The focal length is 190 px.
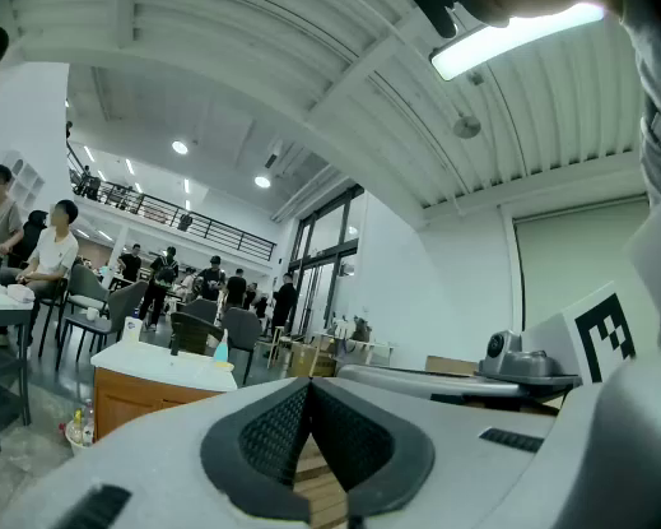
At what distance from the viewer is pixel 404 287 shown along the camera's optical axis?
2.597m

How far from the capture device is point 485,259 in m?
1.882

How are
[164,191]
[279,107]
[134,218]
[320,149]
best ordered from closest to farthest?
[279,107] → [320,149] → [134,218] → [164,191]

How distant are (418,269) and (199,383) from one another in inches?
102.88

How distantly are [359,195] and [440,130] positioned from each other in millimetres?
3211

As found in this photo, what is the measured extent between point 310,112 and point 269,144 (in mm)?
4098

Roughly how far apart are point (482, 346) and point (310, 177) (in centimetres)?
590.3

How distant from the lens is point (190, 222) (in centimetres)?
520.7

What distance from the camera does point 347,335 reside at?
208.1 centimetres

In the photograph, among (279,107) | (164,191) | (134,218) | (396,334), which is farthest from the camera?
(164,191)

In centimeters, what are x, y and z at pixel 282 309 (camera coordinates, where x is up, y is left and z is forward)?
(-84.0, 90.8, 346.5)

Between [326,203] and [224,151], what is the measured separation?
139.46 inches

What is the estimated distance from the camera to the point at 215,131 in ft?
13.977

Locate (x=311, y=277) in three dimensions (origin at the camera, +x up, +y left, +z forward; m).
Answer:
(-0.333, 0.501, 5.021)

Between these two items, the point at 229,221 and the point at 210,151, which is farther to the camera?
the point at 229,221

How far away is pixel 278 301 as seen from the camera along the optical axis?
3.516m

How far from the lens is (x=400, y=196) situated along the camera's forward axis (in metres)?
2.281

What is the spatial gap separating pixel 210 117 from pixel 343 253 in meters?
4.944

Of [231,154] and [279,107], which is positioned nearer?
[279,107]

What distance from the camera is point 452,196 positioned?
2119mm

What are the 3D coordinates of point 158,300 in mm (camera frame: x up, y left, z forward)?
(-593, 3085, 2630)

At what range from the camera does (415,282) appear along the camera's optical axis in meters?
2.479

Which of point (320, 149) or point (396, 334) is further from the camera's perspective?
point (396, 334)
